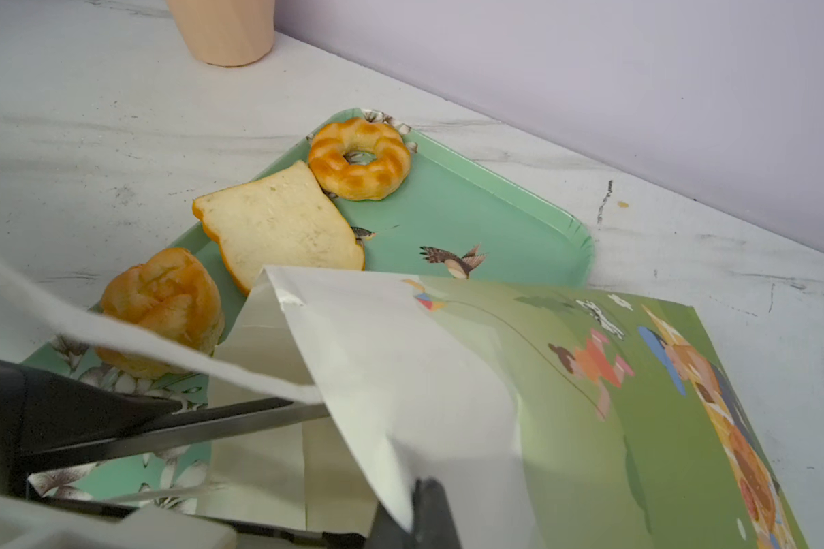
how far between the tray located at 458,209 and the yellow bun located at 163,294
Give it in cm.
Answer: About 27.4 centimetres
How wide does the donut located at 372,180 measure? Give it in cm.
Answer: About 10.0 centimetres
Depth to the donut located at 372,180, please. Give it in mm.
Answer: About 442 millimetres
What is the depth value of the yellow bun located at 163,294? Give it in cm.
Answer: About 33.2 centimetres
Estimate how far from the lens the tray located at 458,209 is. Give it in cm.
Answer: About 46.6 centimetres
